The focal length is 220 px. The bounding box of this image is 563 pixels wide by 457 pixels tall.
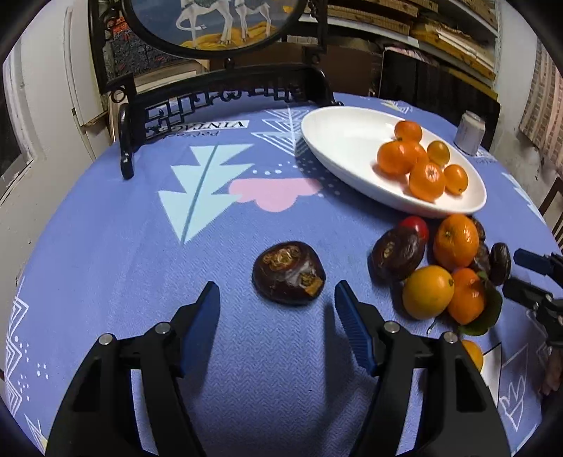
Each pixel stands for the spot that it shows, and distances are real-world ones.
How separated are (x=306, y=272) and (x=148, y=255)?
12.5cm

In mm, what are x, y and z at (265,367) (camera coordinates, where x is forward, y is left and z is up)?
(104, 7, -78)

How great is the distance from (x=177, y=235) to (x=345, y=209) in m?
0.15

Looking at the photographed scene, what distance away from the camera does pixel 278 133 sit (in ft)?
0.96

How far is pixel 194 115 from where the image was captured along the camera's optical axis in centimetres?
35.8

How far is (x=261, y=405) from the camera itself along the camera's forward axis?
89 mm

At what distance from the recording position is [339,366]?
10.4cm

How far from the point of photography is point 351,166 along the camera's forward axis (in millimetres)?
226

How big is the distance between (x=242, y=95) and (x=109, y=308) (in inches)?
14.67

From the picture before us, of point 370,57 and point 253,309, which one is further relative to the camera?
point 370,57

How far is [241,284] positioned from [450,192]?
25.4 cm

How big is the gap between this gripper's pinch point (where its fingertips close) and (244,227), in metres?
0.06

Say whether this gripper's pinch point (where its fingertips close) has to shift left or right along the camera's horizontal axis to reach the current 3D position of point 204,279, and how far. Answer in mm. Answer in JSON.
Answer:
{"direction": "left", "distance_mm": 51}

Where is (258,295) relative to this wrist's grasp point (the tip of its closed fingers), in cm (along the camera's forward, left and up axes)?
(0.4, 1.3, -0.8)

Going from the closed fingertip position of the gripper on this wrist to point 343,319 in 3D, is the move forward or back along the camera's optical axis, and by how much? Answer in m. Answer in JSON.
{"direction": "back", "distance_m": 0.029}

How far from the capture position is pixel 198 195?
0.651ft

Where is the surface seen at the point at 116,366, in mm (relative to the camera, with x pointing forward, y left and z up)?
(50, 59, -50)

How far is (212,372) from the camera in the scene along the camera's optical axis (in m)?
0.10

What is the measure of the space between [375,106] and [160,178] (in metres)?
0.49

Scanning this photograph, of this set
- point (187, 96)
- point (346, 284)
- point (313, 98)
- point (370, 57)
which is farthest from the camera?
point (370, 57)

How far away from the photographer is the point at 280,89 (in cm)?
34.5

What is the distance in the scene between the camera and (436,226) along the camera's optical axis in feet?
0.57

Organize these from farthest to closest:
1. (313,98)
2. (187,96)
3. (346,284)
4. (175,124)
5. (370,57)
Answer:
(370,57) > (313,98) > (175,124) > (187,96) > (346,284)

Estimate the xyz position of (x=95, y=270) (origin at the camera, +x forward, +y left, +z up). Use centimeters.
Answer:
(13.7, 16.2, -3.6)

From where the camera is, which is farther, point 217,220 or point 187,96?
point 187,96

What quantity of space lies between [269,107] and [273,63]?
9.2 centimetres
